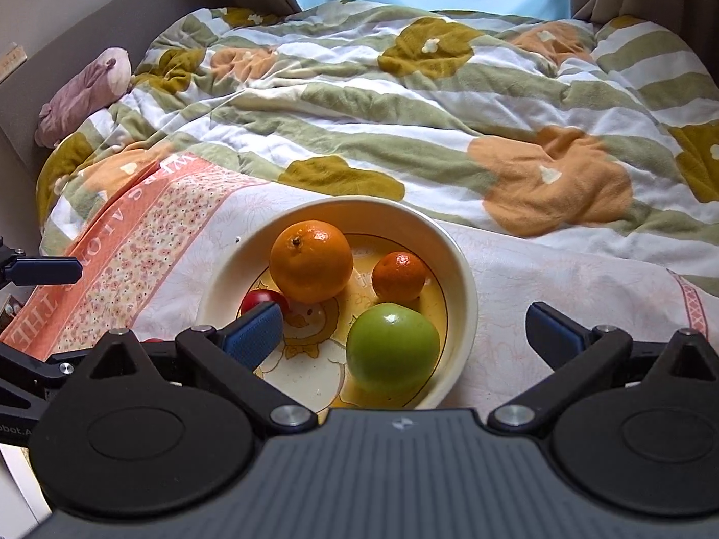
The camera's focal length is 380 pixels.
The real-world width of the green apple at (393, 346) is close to 53 mm.
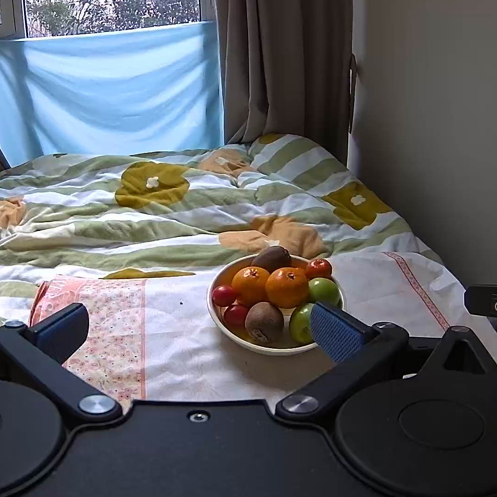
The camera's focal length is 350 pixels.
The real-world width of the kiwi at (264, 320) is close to 54 mm.
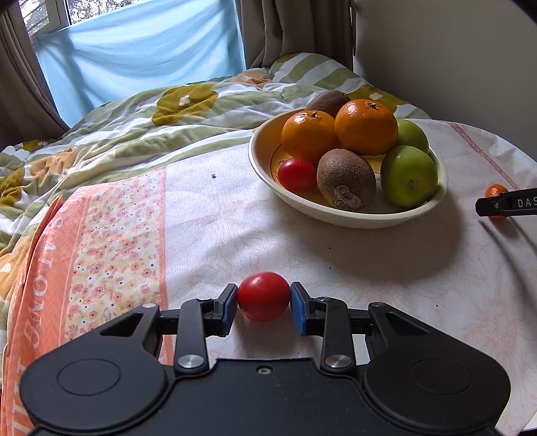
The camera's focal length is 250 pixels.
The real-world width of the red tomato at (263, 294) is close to 31 mm.
